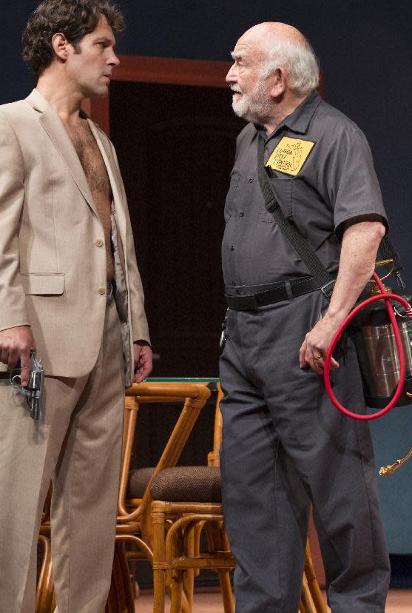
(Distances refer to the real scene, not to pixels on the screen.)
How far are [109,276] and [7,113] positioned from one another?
1.55ft

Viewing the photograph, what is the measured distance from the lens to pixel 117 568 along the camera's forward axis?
23.8 ft

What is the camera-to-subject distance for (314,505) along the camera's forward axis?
18.8 ft

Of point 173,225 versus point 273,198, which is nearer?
point 273,198

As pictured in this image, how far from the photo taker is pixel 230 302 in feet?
19.9

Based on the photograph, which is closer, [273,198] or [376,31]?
[273,198]

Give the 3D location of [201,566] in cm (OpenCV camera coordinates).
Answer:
(-1, 70, 657)

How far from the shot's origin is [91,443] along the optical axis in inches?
225

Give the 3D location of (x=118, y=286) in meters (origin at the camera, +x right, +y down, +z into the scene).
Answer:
(-0.21, -0.05, 5.94)

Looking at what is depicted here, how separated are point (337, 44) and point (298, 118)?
6.47m

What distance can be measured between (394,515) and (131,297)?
22.5 ft

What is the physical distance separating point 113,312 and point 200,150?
6.44 meters

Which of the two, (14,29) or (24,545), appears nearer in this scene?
(24,545)

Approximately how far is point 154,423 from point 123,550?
4554 millimetres

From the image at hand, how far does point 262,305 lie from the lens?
5.86 meters

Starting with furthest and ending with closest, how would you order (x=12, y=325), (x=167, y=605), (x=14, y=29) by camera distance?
(x=14, y=29)
(x=167, y=605)
(x=12, y=325)

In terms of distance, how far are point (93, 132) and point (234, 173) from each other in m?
0.38

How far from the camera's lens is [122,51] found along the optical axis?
38.4 feet

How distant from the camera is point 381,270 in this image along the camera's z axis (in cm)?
1239

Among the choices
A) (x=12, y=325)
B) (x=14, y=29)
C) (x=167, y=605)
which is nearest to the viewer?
(x=12, y=325)

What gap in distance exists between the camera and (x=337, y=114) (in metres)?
5.97

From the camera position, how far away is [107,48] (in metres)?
6.03

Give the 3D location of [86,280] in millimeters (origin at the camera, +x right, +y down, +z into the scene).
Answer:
(-280, -61, 5678)
